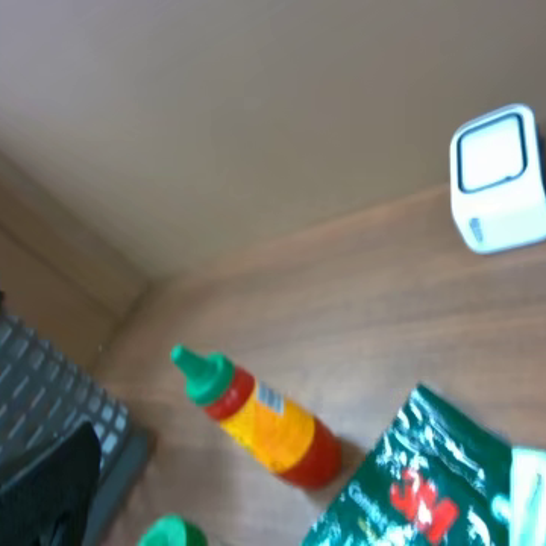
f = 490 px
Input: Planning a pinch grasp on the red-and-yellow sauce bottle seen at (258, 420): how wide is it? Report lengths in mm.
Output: Best guess: 49 mm.
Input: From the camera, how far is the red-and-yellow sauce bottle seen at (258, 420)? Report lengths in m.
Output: That's 0.385 m.
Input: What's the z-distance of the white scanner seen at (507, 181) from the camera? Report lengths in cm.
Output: 47.2 cm.
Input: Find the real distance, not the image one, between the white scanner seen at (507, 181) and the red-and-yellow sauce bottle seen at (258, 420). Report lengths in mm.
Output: 316 mm or so.
